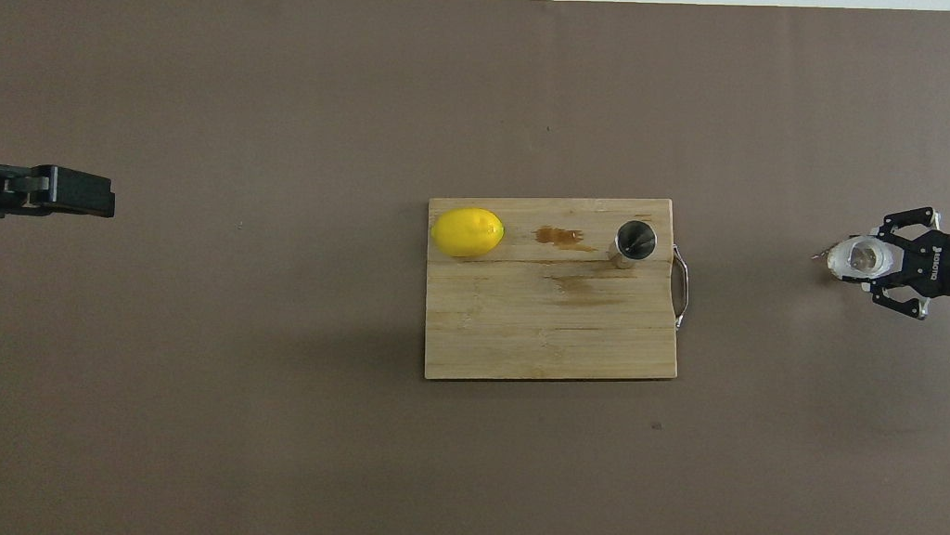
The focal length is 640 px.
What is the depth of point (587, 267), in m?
0.860
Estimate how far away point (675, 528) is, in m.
0.830
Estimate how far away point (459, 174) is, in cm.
89.2
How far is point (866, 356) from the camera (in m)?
0.859
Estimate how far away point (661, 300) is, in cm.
85.6
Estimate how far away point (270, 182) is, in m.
0.887
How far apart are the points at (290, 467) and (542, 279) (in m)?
0.409
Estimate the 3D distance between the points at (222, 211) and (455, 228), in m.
0.346
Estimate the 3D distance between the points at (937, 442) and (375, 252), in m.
0.804
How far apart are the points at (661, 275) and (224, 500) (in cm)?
64.0
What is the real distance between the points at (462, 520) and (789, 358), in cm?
48.4
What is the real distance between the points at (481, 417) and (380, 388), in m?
0.140
